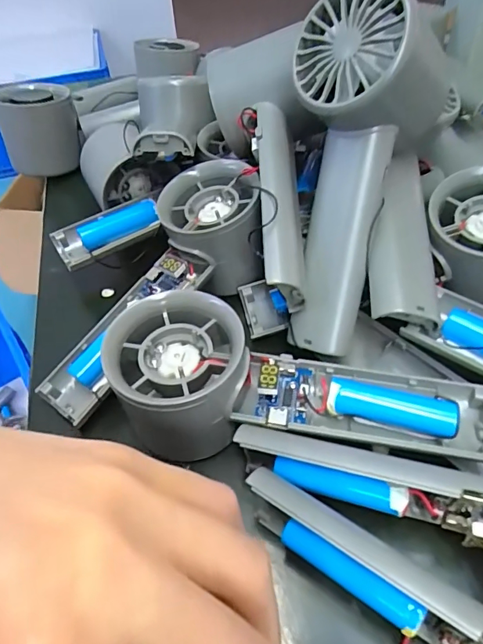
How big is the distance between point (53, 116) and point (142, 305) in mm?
240

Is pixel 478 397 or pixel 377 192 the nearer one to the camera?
pixel 478 397

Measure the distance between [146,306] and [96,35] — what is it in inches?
73.44

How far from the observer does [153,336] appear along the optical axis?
19.2 cm

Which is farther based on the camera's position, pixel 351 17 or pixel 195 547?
pixel 351 17

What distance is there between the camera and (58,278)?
29.8 centimetres

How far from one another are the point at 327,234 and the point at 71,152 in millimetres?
295

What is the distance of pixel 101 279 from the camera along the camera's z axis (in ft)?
0.985

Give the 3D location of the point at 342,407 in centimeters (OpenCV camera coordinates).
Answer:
(4.1, 3.5, 18.2)

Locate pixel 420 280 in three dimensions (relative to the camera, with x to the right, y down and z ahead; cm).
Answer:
(8.3, -1.9, 20.6)

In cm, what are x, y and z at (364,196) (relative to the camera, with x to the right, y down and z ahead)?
(5.7, -5.8, 20.5)

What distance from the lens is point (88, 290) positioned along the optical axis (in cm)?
30.4

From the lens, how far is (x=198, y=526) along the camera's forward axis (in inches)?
4.66

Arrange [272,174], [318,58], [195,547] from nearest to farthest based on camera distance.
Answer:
[195,547] → [318,58] → [272,174]

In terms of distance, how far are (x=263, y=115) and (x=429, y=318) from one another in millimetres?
132

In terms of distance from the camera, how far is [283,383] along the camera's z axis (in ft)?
0.637

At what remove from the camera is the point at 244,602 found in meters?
0.109

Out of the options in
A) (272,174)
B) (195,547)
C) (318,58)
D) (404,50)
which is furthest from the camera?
(272,174)

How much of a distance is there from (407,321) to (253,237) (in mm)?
78

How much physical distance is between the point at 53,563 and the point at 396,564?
0.105 metres

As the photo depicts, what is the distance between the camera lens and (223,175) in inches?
9.99

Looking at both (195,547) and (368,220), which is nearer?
(195,547)

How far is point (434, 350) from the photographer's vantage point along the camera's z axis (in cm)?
20.0
